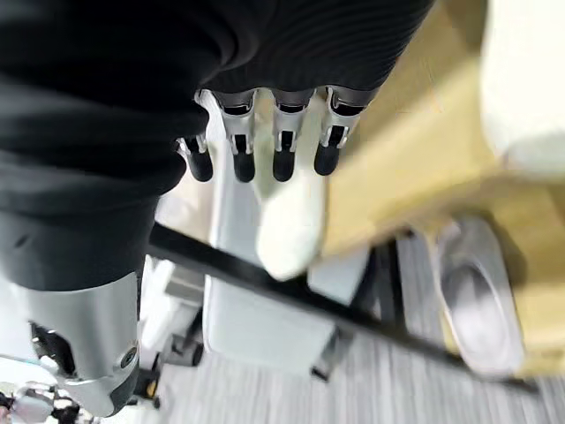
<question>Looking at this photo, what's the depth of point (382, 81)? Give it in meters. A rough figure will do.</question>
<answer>0.09</answer>
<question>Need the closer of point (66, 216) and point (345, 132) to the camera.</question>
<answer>point (66, 216)</answer>
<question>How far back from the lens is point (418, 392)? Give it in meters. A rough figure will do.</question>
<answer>0.76</answer>
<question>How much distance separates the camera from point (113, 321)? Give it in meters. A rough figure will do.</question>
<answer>0.07</answer>
